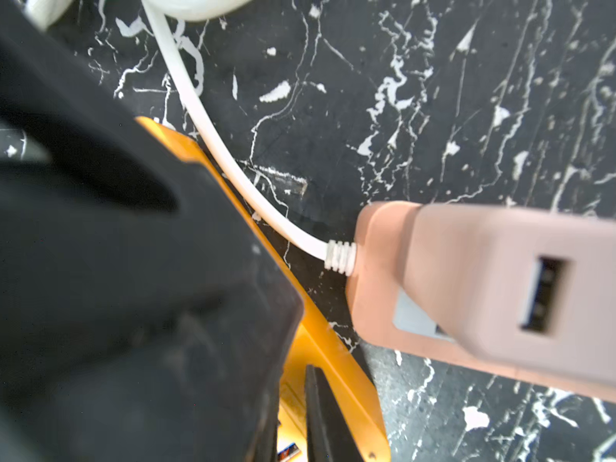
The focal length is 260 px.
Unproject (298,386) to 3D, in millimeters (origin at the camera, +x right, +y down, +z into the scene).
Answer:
(-3, 51, 91)

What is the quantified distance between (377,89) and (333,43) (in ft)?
0.081

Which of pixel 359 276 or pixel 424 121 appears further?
pixel 424 121

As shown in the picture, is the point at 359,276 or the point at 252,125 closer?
the point at 359,276

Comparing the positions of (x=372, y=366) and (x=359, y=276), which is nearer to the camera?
(x=359, y=276)

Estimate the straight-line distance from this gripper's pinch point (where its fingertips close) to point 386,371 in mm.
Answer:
45

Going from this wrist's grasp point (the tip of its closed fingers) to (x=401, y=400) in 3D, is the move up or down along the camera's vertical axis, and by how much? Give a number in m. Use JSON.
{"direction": "down", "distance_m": 0.018}

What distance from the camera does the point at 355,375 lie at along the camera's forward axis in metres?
0.104

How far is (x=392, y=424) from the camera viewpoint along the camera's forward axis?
11.7cm

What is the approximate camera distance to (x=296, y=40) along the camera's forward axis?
4.17 inches

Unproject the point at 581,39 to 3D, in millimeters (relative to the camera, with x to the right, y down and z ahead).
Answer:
(98, -64, 100)

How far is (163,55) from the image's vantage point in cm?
10.1

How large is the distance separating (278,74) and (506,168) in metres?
0.097

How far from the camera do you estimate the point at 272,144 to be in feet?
0.361

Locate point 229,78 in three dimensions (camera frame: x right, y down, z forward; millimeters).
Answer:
(-34, -60, 109)

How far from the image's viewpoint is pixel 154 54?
0.360 ft

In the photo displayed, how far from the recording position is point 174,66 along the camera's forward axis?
0.332 ft

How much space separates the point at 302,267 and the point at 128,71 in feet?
0.368

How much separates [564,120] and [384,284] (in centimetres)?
9.3

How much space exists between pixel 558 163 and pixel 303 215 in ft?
0.324

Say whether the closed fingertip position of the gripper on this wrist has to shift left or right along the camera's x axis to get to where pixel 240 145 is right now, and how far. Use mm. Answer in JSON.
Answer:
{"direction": "left", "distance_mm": 25}

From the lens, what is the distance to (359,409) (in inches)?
3.57

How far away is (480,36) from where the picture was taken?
102mm

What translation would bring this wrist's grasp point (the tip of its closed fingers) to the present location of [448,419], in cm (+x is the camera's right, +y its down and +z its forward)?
(6.6, 2.5, 2.1)

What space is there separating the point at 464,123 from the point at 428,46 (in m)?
0.031
